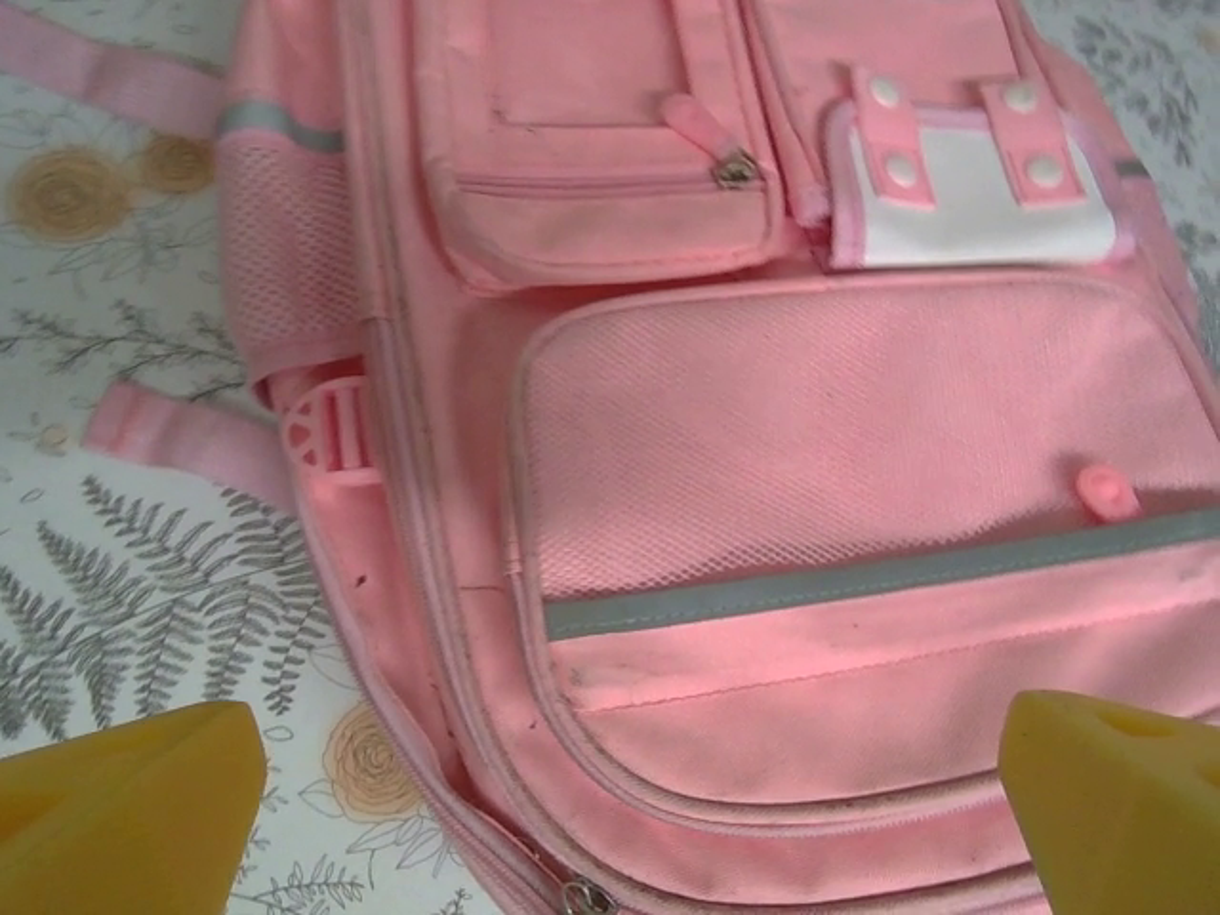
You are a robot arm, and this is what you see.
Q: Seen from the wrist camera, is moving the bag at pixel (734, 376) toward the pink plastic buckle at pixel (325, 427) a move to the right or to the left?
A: left
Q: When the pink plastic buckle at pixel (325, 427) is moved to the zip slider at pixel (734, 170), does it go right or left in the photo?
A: right
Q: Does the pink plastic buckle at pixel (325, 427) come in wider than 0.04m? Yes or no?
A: No
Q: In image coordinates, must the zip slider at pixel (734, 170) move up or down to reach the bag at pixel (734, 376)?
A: down
